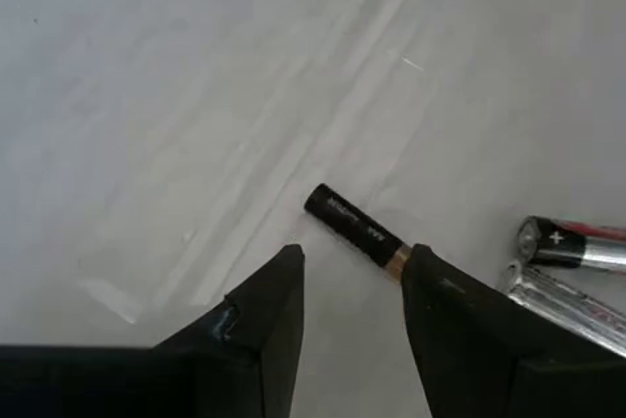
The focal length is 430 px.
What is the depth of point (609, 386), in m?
0.040
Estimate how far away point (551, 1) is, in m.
0.145
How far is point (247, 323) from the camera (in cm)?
6.6
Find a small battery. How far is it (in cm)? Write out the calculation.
Location: (559, 243)
Endpoints: (617, 272), (622, 230)
Span in pixels = sqrt((622 - 617)^2 + (272 - 230)^2) = 42 px
Actual span: about 1.2 cm
Depth = focal length * actual span / span in pixels = 430 * 1.2 / 42 = 12.3 cm
